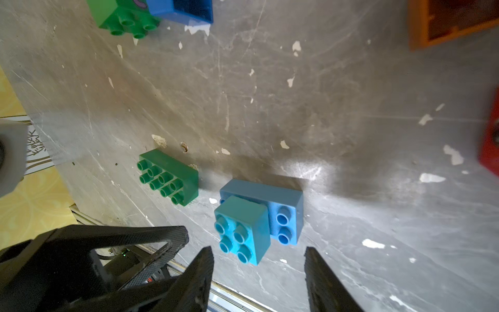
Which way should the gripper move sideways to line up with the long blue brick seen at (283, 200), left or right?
Right.

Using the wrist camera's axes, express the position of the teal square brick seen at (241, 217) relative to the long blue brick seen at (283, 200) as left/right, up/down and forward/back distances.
2.8 cm left, 0.8 cm down and 0.9 cm back.

